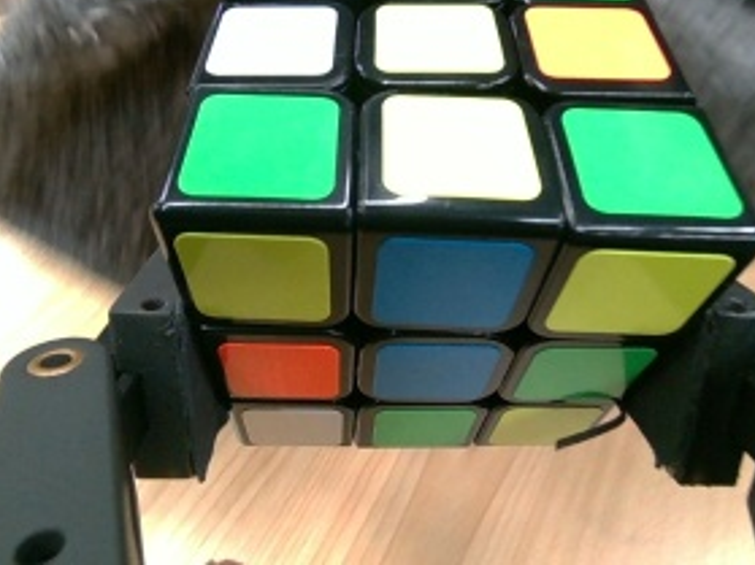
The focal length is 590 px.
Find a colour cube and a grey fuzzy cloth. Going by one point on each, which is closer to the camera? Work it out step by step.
Colour cube: pixel (458, 223), depth ≈ 6.1 cm
Grey fuzzy cloth: pixel (41, 163), depth ≈ 13.2 cm
Comparison: 6.1 < 13.2
Closer: colour cube
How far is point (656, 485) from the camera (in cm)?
18.5
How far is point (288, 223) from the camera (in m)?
0.061
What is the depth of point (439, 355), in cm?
8.1
